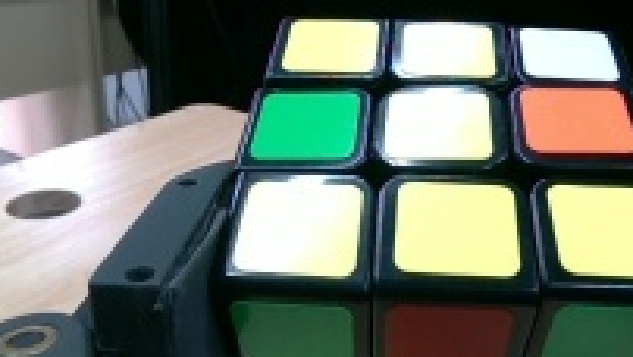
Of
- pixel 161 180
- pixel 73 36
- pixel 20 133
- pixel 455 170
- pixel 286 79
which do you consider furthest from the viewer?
pixel 20 133

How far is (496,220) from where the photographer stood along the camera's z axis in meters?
0.086

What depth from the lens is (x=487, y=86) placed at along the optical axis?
0.110 meters

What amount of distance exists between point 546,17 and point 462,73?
41.35 inches

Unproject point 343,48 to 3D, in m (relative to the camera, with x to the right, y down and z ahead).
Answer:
(0.005, -0.023, 0.124)

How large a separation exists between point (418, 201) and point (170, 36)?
1.521m

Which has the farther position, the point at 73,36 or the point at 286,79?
the point at 73,36

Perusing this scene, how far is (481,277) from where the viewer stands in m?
0.081

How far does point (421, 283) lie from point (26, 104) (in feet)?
6.810

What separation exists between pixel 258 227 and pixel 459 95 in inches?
1.58

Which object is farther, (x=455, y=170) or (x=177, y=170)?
(x=177, y=170)

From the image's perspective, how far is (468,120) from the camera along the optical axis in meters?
0.100

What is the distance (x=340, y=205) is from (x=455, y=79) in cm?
3.6

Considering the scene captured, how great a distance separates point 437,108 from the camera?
10.4 cm

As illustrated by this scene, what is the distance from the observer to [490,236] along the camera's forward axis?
0.085m

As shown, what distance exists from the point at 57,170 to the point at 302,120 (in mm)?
482

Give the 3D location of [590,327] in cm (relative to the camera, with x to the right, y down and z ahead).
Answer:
(3.4, 1.8, 8.1)

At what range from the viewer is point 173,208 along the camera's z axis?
9.1cm

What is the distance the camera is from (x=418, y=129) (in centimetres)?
9.9

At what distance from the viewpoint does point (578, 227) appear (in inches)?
3.33

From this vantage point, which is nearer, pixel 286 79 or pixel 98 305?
pixel 98 305

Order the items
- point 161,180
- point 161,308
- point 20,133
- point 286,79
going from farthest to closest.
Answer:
point 20,133 > point 161,180 > point 286,79 > point 161,308

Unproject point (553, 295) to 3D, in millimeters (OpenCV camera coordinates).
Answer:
(28, 14, 79)
